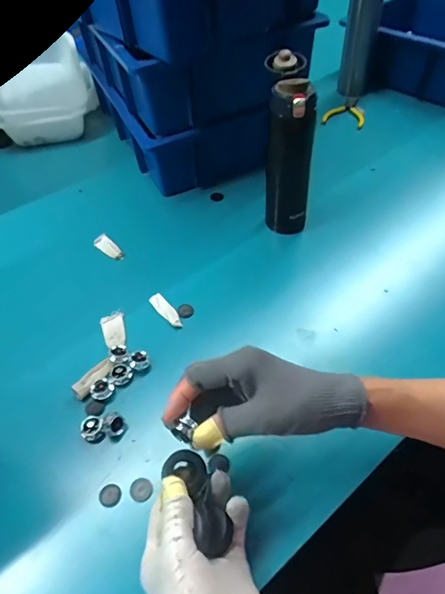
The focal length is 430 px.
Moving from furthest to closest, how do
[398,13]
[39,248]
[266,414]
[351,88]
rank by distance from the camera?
[398,13] > [351,88] > [39,248] > [266,414]

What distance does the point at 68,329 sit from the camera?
0.735 m

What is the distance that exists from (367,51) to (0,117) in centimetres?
70.5

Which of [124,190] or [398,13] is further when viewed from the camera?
[398,13]

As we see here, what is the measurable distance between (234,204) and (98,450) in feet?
1.430

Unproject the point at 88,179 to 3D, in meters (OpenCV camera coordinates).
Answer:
(-0.239, -0.211, 0.759)

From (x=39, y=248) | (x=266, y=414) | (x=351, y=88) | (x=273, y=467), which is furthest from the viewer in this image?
(x=351, y=88)

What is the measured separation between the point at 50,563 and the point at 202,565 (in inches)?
6.66

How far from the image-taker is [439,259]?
132.0cm

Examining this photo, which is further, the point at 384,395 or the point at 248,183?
the point at 248,183

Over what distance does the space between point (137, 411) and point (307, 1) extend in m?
0.596

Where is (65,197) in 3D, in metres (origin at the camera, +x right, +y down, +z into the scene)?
(-0.275, -0.174, 0.746)

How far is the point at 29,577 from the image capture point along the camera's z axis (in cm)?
38.2

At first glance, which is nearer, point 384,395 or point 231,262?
point 384,395

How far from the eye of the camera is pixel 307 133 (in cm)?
53.9

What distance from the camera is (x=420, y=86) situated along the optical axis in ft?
2.698

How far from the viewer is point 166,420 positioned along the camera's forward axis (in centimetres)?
36.1

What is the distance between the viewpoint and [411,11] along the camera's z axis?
3.196 ft

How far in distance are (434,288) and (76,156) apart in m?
1.202

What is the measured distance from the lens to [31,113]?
808 mm

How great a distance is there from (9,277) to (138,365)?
1.166 feet

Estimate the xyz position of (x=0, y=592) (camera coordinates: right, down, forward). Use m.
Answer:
(-0.196, 0.260, 0.374)

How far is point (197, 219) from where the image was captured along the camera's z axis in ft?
2.418
